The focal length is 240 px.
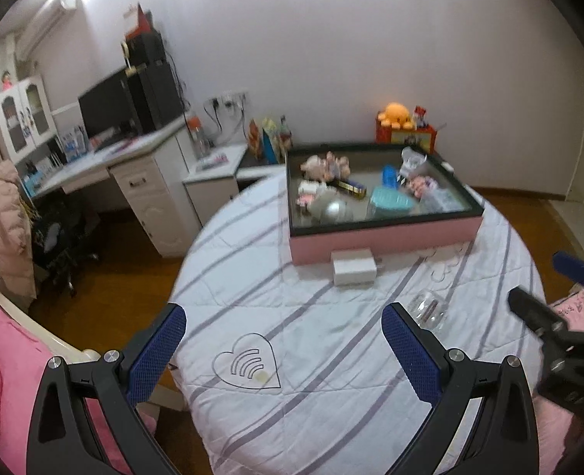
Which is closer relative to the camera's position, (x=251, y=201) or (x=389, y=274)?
(x=389, y=274)

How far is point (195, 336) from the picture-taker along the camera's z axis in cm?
23.1

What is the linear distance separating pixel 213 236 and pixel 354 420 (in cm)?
30.9

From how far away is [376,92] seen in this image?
3.705 ft

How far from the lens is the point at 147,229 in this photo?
1.19m

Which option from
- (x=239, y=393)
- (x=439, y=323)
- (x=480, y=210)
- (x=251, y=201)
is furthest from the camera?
(x=251, y=201)

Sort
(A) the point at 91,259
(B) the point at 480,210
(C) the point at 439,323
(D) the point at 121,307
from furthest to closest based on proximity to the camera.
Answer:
(A) the point at 91,259 → (D) the point at 121,307 → (B) the point at 480,210 → (C) the point at 439,323

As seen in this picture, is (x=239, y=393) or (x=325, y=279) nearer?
(x=239, y=393)

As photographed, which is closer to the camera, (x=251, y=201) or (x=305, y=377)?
(x=305, y=377)

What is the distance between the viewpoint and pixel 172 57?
3.169 ft

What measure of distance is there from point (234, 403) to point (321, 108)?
1.40 meters

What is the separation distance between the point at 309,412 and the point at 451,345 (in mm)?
158

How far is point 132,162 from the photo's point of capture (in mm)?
889

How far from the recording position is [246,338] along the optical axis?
22.8 cm

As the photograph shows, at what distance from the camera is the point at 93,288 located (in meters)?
1.21

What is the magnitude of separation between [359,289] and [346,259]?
0.128ft

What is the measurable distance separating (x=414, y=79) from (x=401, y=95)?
14.1cm

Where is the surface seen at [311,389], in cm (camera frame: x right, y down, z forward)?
(1.9, 13.8, 18.3)

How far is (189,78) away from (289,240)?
1380 millimetres

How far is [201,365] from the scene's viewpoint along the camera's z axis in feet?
0.68

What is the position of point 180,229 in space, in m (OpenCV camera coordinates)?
(-0.602, -0.044, 1.193)

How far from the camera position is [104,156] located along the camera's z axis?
947 mm

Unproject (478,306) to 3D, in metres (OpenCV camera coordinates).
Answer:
(0.225, 0.082, 0.211)
